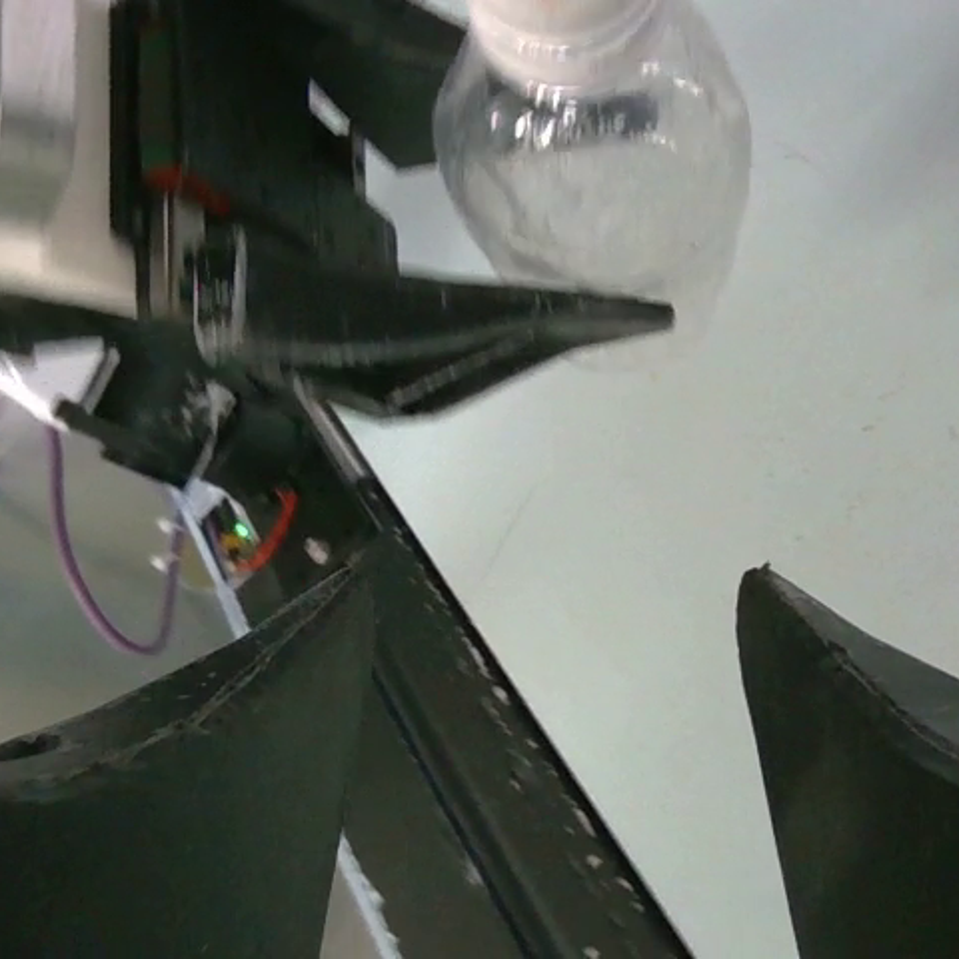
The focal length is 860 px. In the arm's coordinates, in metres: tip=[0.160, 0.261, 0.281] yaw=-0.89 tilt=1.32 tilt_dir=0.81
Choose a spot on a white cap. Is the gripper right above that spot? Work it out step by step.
White cap: pixel (552, 40)
Where the gripper would land: (843, 740)
Error right in the image ≈ 0.025 m (measured in the arm's xy plane; from this camera angle, the point appears left of the landing spot)
Error up in the image ≈ 0.067 m
Image right, in the arm's axes = (cos(yaw), sin(yaw)) = (cos(-0.89), sin(-0.89)) = (0.629, -0.777)
Image up, in the arm's axes = (-sin(yaw), cos(yaw)) = (0.777, 0.629)
Move = error right · image right + error up · image up = 0.025 · (0.629, -0.777) + 0.067 · (0.777, 0.629) = (0.068, 0.023) m
New position = tip + move = (0.160, 0.261) + (0.068, 0.023) = (0.228, 0.284) m
Distance to move = √(0.068² + 0.023²) = 0.072 m
Lined up (within 0.02 m)? 0.072 ≥ 0.02, so no
